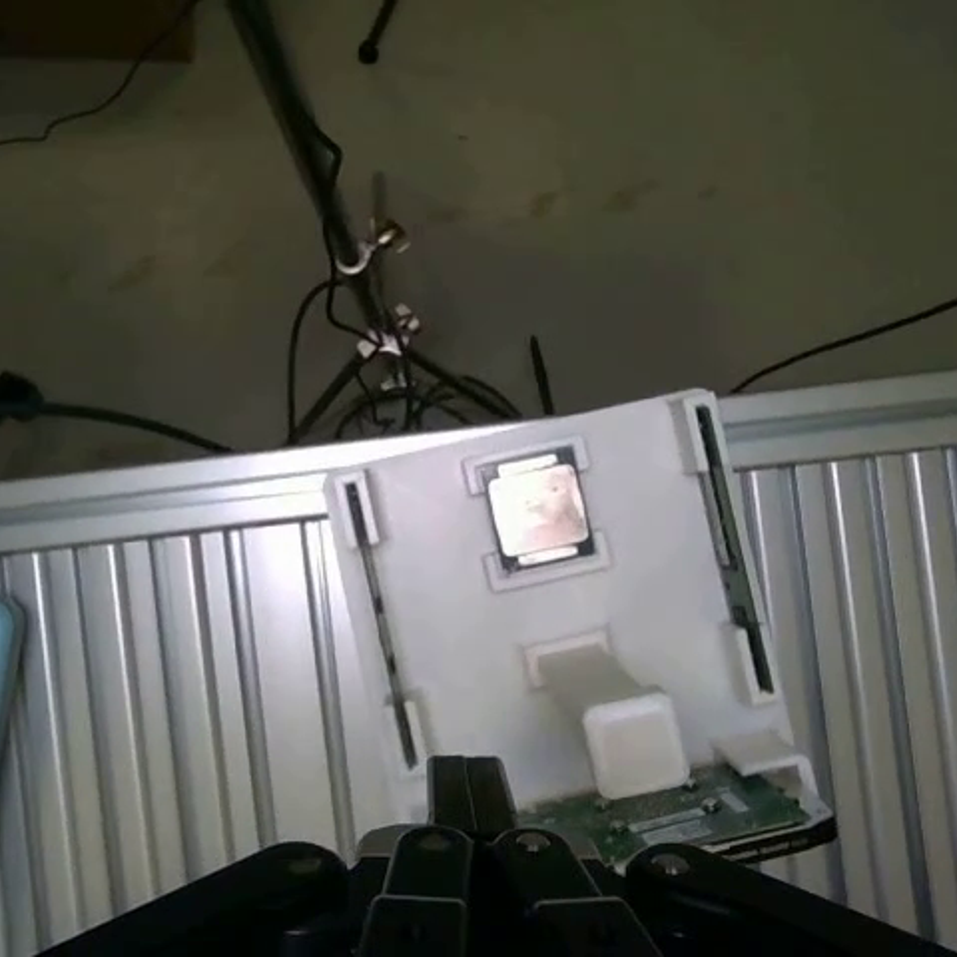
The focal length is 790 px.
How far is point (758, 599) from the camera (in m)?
0.367
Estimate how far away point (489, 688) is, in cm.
38.1
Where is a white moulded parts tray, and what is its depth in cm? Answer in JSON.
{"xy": [551, 579], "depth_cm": 37.7}
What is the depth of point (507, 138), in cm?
126.7
